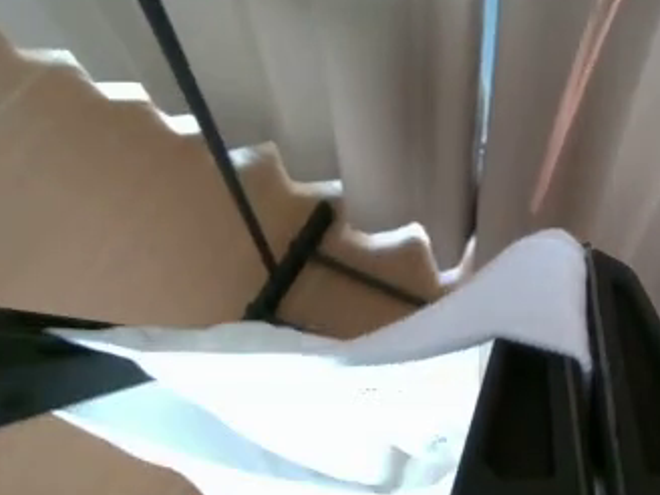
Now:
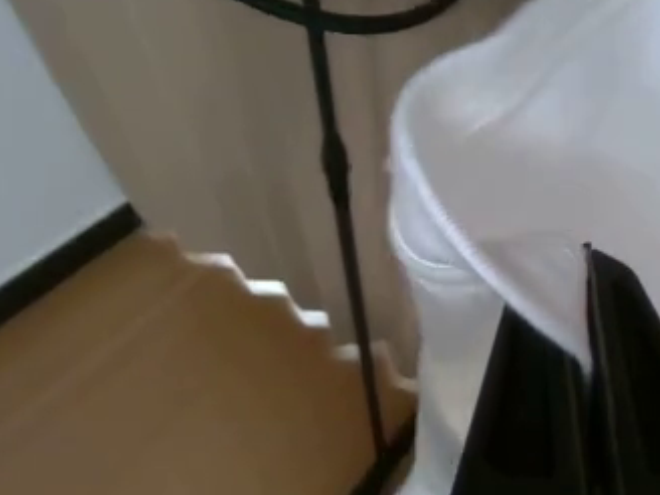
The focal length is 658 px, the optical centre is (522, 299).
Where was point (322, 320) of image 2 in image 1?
[192, 126]
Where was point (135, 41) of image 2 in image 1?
out of view
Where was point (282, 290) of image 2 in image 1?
[141, 94]
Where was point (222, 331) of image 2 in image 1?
[79, 142]
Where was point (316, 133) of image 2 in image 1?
out of view
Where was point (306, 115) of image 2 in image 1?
out of view
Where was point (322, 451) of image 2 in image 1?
[213, 269]
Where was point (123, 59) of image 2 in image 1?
out of view
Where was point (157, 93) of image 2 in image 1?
out of view
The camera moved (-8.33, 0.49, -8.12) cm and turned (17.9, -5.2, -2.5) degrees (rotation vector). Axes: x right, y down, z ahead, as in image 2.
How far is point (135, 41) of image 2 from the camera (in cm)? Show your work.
In image 1: out of view, so can't triangulate
Depth ≈ 124.1 cm
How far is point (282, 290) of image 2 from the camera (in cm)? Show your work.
In image 1: (141, 94)
Lens distortion: small
Corrected for the turn = (141, 94) rotated by (-17.9, 5.2, 2.5) degrees = (237, 297)
Parallax in x = 237 - 282 = -45 px
Pixels from centre = 237 - 522 = -285 px
Depth = (focal length × move right - pixels from centre × move ahead) / parallax = (658 × (-8.33) - (-285) × (-8.12)) / (-45) = (-5481.14 - 2314.2) / (-45) = -7795.34 / (-45) = 173.2 cm
